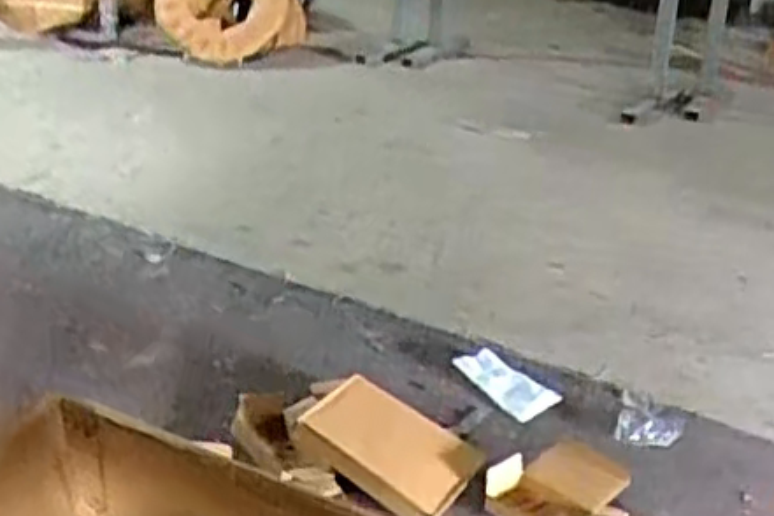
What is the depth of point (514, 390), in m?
1.914
